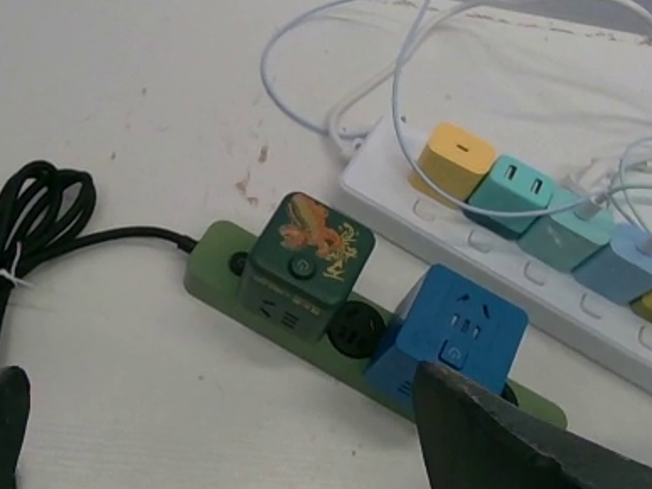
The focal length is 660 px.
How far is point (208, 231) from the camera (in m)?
0.415
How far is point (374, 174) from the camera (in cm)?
44.7
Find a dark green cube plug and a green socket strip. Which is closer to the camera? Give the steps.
Dark green cube plug: at (309, 255), depth: about 34.3 cm
Green socket strip: at (211, 280), depth: about 40.1 cm
Compare the depths: 34.3 < 40.1
Closer to the camera: dark green cube plug
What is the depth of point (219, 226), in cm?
41.8
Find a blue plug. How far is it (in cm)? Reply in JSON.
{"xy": [452, 319], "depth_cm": 34.0}
